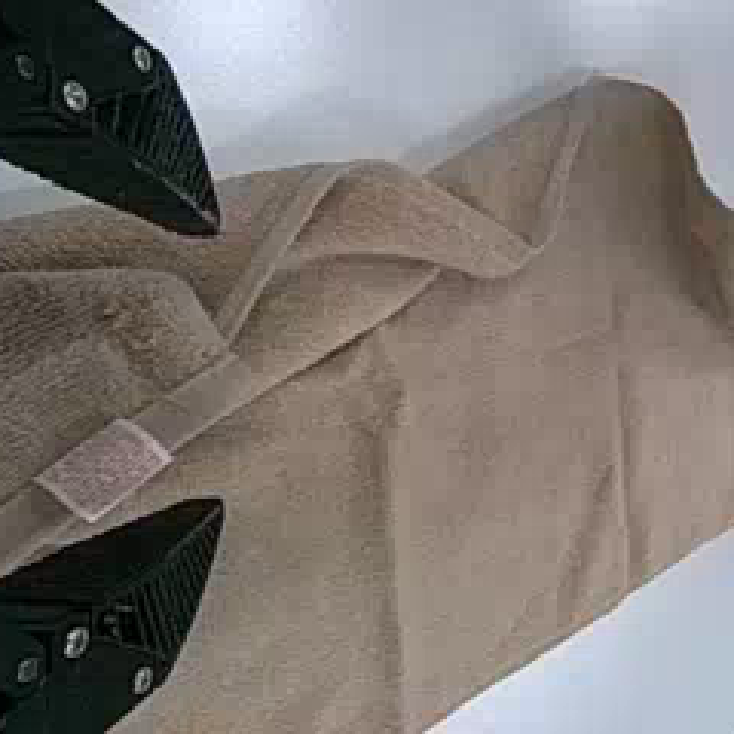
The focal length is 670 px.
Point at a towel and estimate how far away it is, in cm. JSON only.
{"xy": [441, 365], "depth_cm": 32.8}
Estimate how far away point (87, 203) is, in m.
0.220
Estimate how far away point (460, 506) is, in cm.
33.4
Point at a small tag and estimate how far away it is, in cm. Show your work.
Pixel: (117, 460)
Edge pixels: (83, 441), (126, 496)
Size in the image = sqrt((126 - 83)^2 + (496 - 441)^2) = 70 px
Real size ≈ 2.3 cm
Distance from the camera = focal length * real size / size in the image = 670 * 2.3 / 70 = 22.0 cm
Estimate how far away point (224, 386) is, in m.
0.246
